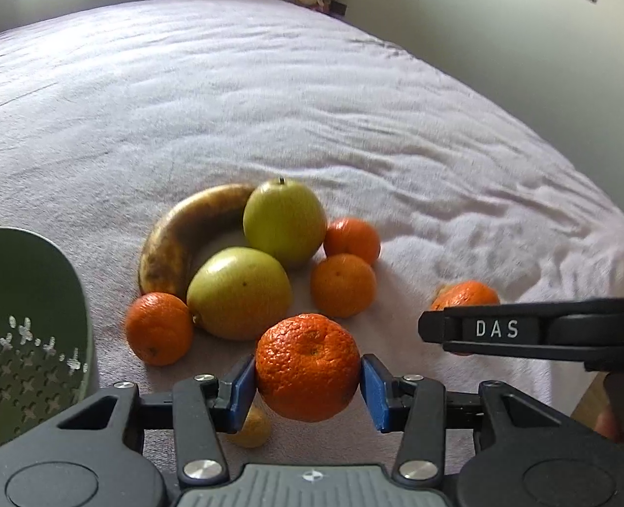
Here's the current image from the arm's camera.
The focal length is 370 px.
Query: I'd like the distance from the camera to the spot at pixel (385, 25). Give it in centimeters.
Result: approx. 185.3 centimeters
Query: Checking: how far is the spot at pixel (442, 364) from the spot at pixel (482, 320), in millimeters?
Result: approx. 144 millimeters
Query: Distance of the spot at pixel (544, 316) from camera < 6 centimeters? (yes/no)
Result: no
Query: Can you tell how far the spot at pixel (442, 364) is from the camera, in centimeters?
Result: approx. 25.4 centimeters
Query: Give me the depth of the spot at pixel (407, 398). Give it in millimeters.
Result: approx. 100 millimeters
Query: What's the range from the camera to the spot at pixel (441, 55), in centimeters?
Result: approx. 163.4 centimeters
